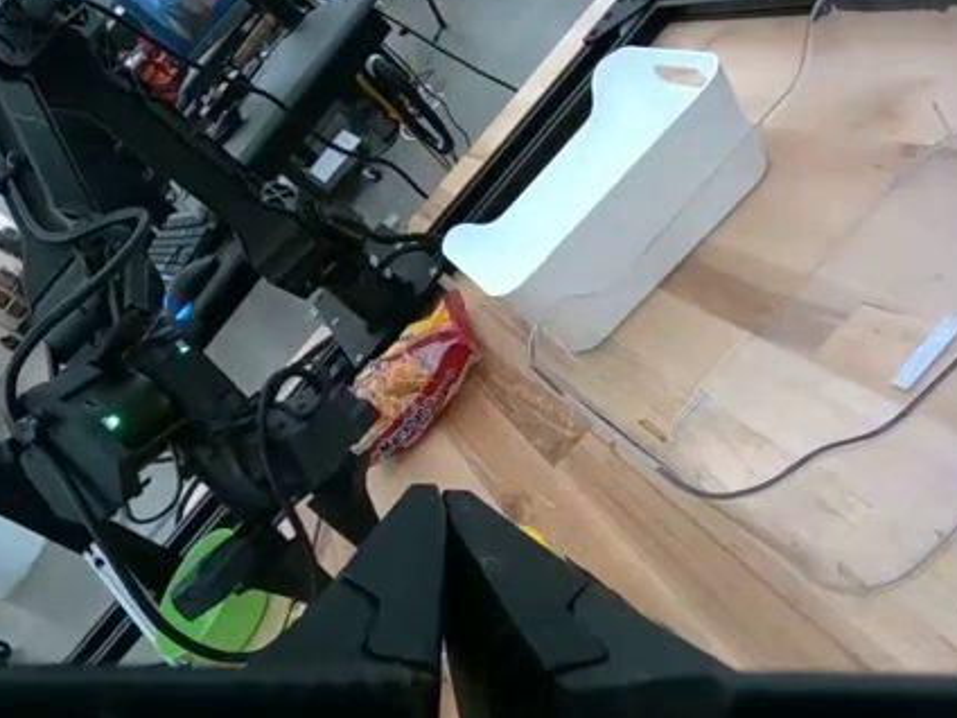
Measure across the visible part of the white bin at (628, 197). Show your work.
True span: about 18.0 cm
Edges: (513, 308), (723, 72)
Span in the image = sqrt((723 - 513)^2 + (308 - 72)^2) = 316 px
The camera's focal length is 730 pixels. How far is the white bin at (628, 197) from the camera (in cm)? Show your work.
Distance from the camera = focal length * true span / span in the image = 730 * 18.0 / 316 = 41.6 cm
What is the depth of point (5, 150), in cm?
45.3
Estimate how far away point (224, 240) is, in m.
1.224
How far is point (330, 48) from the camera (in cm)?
109.5
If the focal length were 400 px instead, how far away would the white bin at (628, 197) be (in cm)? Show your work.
Distance from the camera = focal length * true span / span in the image = 400 * 18.0 / 316 = 22.8 cm
